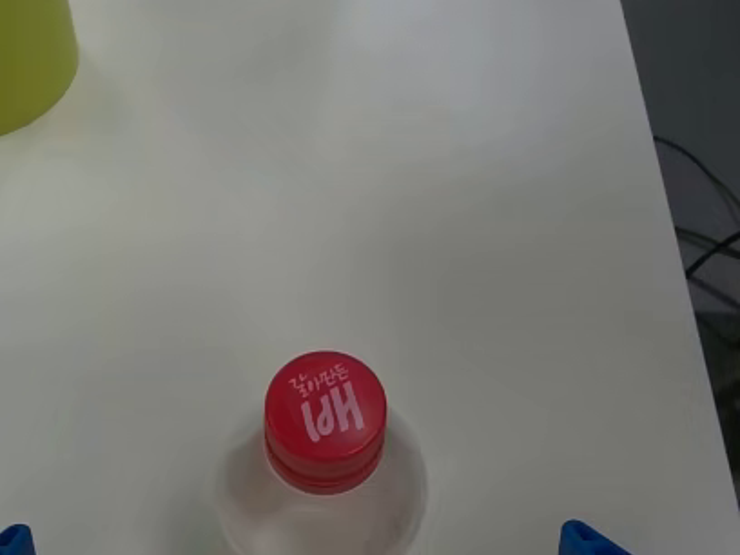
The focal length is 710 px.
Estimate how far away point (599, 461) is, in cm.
38.4
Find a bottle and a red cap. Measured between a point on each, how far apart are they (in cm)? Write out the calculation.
Bottle: pixel (314, 512), depth ≈ 19.3 cm
Red cap: pixel (323, 419), depth ≈ 17.0 cm
Gap in the image plane ≈ 2.8 cm
Depth gap = 19.3 - 17.0 = 2.3 cm
Distance = √(gap in the image plane² + depth gap²) = √(2.8² + 2.3²) = 3.6 cm
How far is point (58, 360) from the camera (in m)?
0.418
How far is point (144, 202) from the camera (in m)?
0.476
